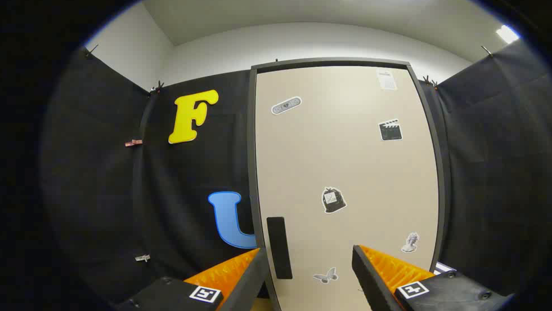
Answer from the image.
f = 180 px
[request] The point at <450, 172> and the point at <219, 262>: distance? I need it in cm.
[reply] 130.2 cm or so.
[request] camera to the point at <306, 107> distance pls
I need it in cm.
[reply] Around 32.6 cm.
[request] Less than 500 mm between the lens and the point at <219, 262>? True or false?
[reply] false
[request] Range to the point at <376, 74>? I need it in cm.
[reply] The camera is 31.1 cm from the point at <376, 74>.
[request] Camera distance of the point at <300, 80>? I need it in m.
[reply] About 0.342 m.
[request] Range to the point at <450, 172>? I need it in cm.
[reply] Roughly 66.2 cm from the viewpoint.
